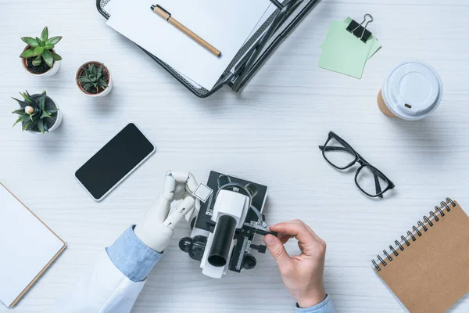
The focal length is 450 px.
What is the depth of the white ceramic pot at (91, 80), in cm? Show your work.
Edge pixels: (75, 78), (111, 78)
Actual size parallel to the image plane: about 7.8 cm
Size in the image = 111 - 75 = 36 px
Depth = focal length * actual size / size in the image = 450 * 7.8 / 36 = 97.5 cm
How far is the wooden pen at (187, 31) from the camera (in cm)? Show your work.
Edge pixels: (151, 5), (221, 54)
Actual size parallel to the image plane: about 17.7 cm
Size in the image = sqrt((221 - 151)^2 + (54 - 5)^2) = 85 px
Depth = focal length * actual size / size in the image = 450 * 17.7 / 85 = 93.7 cm
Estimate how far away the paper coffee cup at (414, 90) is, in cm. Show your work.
Edge pixels: (378, 93), (442, 93)
Actual size parallel to the image plane: about 13.3 cm
Size in the image = 442 - 378 = 64 px
Depth = focal length * actual size / size in the image = 450 * 13.3 / 64 = 93.5 cm
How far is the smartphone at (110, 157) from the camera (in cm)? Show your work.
Edge pixels: (84, 189), (144, 135)
Actual size parallel to the image plane: about 17.5 cm
Size in the image = sqrt((144 - 84)^2 + (189 - 135)^2) = 81 px
Depth = focal length * actual size / size in the image = 450 * 17.5 / 81 = 97.2 cm
